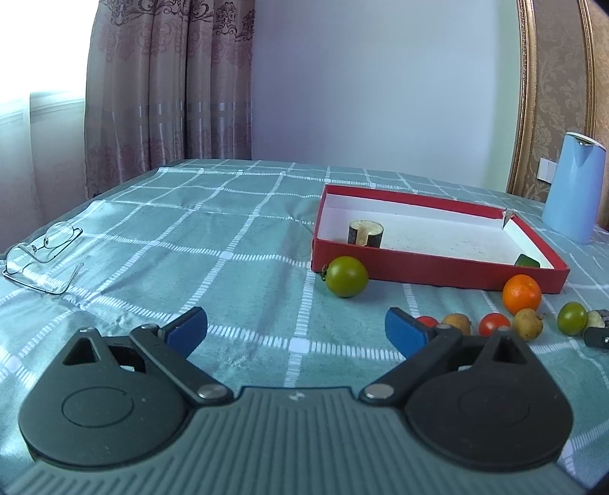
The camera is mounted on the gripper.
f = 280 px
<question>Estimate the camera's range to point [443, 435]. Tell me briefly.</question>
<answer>4.2 centimeters, roughly.</answer>
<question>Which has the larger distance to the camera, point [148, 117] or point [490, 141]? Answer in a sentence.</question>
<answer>That would be point [490, 141].</answer>
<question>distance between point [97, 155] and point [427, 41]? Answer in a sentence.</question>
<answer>The distance is about 129.5 centimeters.</answer>
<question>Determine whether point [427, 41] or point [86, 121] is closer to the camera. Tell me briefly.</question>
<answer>Point [86, 121], by the look of it.</answer>
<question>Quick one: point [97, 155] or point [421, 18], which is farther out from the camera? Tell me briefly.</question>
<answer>Point [421, 18].</answer>
